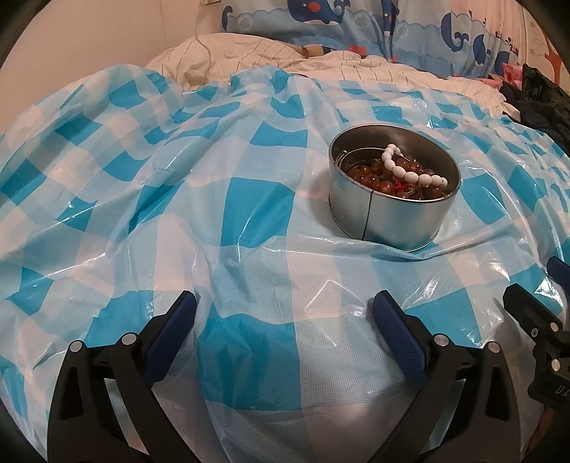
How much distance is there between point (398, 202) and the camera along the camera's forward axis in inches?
4.22

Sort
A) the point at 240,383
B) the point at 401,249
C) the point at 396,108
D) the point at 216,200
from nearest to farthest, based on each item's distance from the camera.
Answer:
1. the point at 240,383
2. the point at 401,249
3. the point at 216,200
4. the point at 396,108

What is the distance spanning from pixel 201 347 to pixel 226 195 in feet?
0.367

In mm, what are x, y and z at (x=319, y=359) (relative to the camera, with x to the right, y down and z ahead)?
(16, 57, 85)

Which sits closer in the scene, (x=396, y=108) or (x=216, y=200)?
(x=216, y=200)

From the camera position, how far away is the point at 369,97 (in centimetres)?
38.9

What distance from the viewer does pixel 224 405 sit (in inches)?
2.64

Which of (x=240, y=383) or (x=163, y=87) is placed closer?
(x=240, y=383)

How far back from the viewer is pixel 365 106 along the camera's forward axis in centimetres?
30.1

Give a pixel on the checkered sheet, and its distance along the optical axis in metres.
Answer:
(249, 199), 0.161 metres

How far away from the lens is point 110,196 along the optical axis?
0.151 meters

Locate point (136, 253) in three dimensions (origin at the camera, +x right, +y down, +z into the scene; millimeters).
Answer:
(-103, 15, 130)

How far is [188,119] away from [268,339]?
1.351 ft

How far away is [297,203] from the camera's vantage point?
164mm

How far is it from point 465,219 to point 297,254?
0.145 meters

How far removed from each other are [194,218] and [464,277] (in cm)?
20.2

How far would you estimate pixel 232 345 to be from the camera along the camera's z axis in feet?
0.317

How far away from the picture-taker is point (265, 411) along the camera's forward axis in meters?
0.064
